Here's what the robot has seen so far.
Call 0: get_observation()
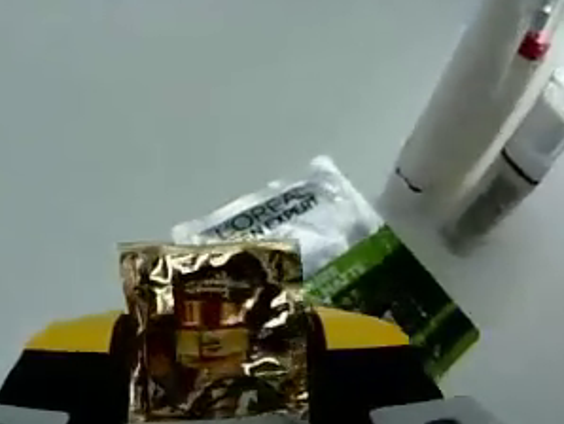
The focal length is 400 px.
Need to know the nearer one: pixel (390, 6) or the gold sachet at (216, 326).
The gold sachet at (216, 326).
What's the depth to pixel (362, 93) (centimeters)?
Approx. 32.3 centimetres.
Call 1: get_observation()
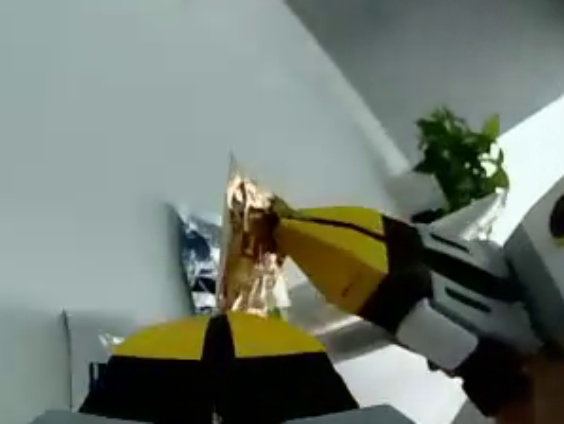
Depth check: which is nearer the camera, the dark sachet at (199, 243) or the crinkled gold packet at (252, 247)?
The crinkled gold packet.
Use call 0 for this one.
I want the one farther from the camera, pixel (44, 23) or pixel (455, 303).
Pixel (44, 23).
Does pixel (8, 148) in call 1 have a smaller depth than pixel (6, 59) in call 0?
Yes.
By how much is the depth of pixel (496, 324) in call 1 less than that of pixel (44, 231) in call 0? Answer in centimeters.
5.9 centimetres.
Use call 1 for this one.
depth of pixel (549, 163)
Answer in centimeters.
Approx. 215.2 centimetres.
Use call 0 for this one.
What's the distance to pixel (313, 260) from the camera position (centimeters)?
Approx. 22.9 centimetres.
